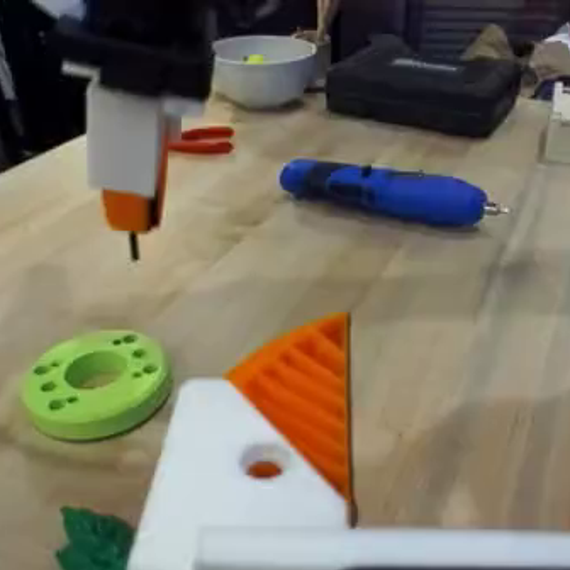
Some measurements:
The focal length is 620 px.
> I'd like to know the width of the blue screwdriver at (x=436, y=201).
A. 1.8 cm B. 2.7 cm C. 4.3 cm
C
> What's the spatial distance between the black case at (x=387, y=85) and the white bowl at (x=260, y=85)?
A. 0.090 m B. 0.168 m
B
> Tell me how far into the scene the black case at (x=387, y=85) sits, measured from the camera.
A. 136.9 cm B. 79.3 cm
B
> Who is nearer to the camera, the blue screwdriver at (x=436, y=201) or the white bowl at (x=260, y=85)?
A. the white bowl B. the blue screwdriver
B
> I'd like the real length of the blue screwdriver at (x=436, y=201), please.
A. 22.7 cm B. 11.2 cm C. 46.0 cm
A
